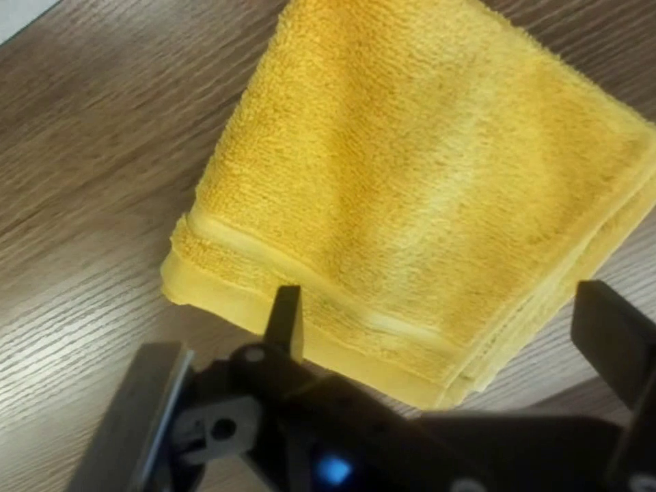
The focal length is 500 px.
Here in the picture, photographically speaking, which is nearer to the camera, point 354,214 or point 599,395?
point 354,214

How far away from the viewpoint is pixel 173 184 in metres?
0.233

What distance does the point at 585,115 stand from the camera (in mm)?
190

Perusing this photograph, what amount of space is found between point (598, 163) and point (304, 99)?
0.120 metres

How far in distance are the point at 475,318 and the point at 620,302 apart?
0.310 ft

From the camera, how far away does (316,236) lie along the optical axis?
220 millimetres

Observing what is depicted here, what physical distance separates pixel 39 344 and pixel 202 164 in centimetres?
13.6

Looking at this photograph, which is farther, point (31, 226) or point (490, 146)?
point (31, 226)

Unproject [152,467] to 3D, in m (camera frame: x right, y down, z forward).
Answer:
(-0.028, 0.036, 0.083)

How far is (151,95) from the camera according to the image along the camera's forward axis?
0.217 metres

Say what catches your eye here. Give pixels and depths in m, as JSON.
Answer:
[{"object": "towel", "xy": [424, 164], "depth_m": 0.200}]

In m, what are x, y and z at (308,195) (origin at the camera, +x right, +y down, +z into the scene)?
(-0.008, -0.022, 0.214)

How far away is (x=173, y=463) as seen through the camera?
9.7 centimetres

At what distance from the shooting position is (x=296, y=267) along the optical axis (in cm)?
22.5

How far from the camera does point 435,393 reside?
0.810 ft

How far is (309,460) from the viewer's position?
3.85 inches

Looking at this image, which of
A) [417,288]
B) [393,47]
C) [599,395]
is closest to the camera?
[393,47]

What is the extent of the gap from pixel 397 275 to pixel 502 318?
54mm
